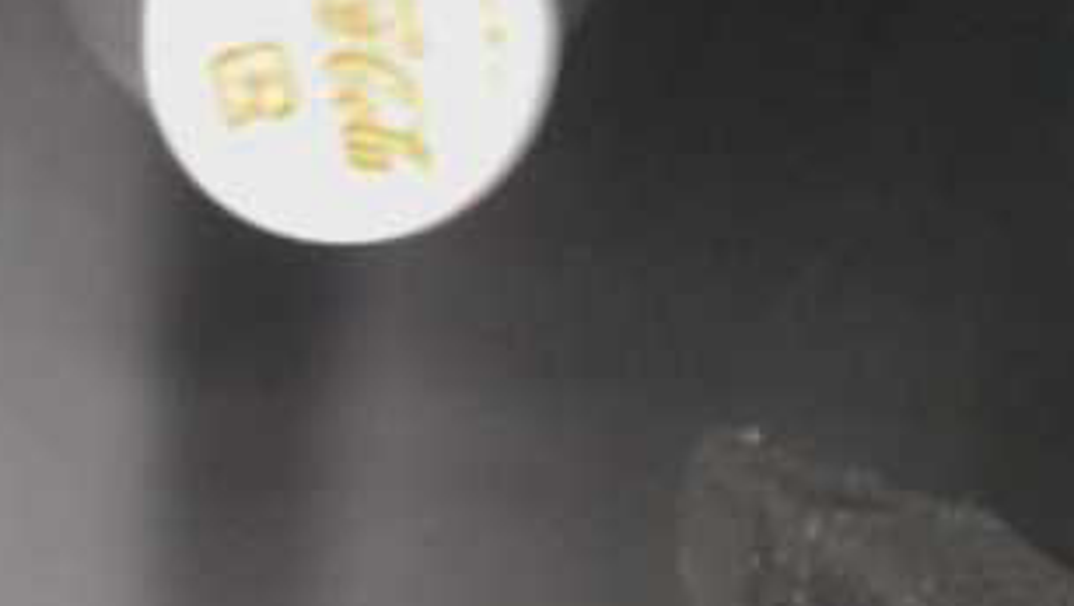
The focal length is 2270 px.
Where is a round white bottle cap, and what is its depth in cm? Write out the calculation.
Position in the image: (355, 8)
Opposite edges: (145, 17), (557, 17)
Apparent size = 557 - 145 = 412 px
Actual size ≈ 3.2 cm
Depth = focal length · actual size / apparent size = 2270 · 3.2 / 412 = 17.6 cm
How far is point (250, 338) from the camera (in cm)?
38.5
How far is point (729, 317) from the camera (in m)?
0.381
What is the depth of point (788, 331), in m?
0.381
